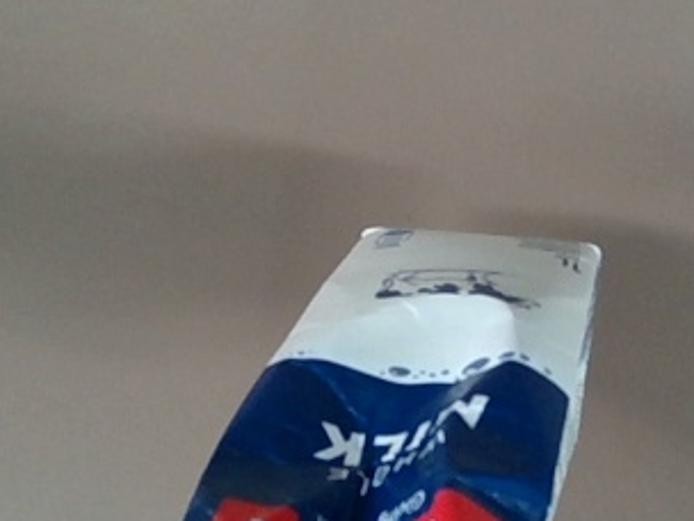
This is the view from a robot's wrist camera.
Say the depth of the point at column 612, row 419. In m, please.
0.422
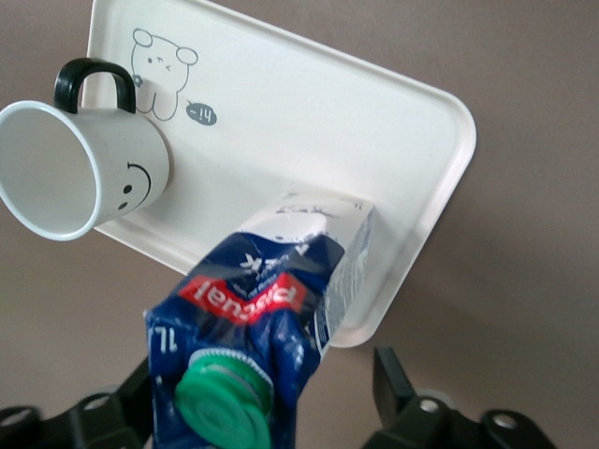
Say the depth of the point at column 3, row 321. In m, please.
0.445
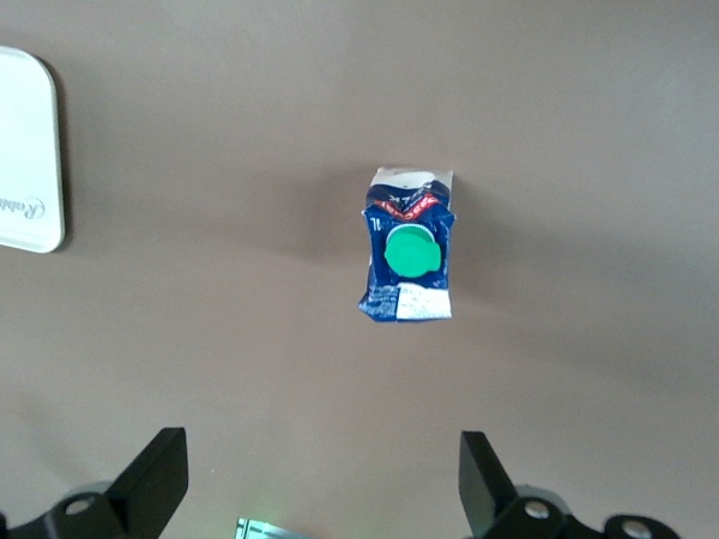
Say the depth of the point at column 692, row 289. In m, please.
0.462
